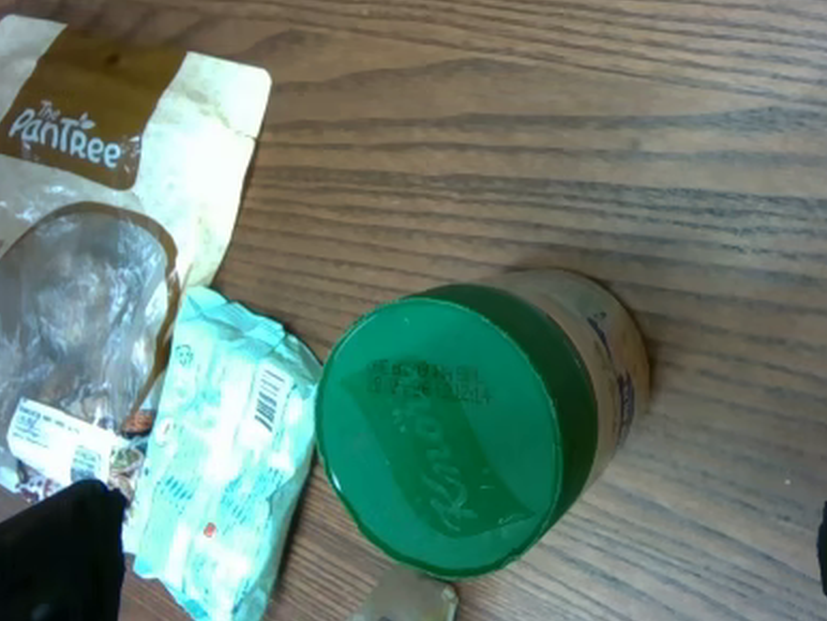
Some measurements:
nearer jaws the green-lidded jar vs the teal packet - The green-lidded jar.
